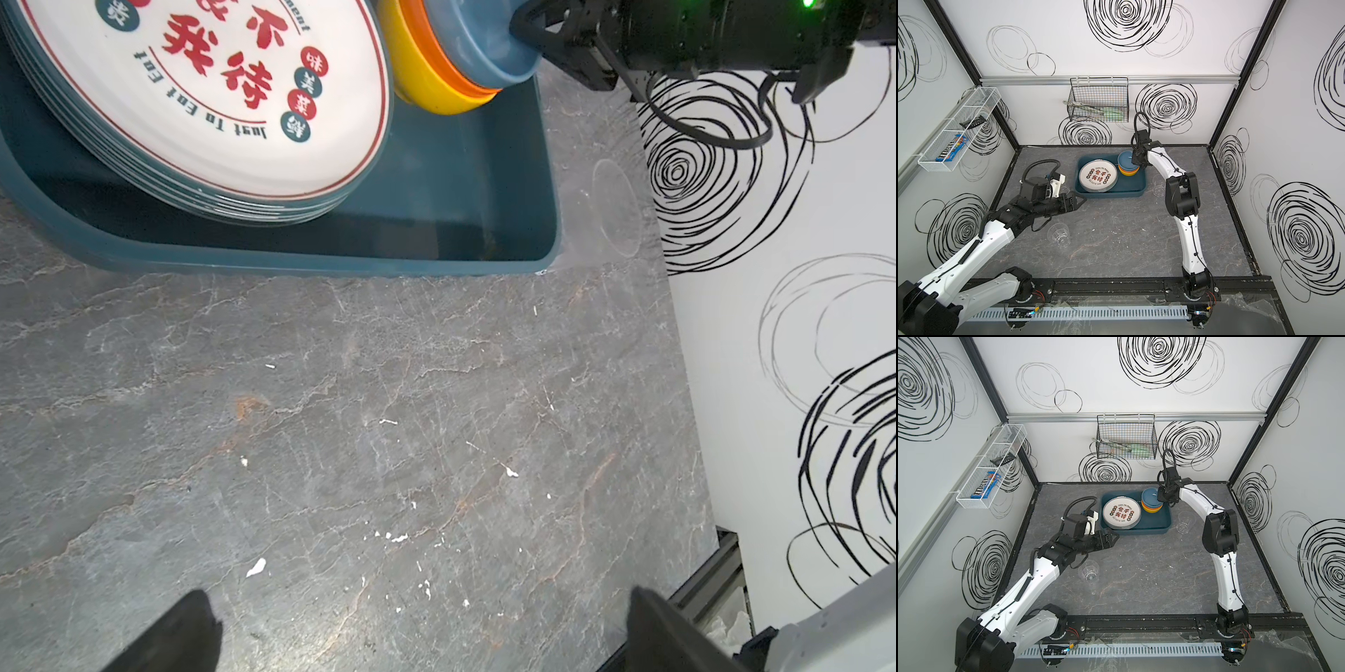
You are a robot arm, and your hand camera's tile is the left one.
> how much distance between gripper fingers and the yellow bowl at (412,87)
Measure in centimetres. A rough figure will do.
Approx. 33 cm
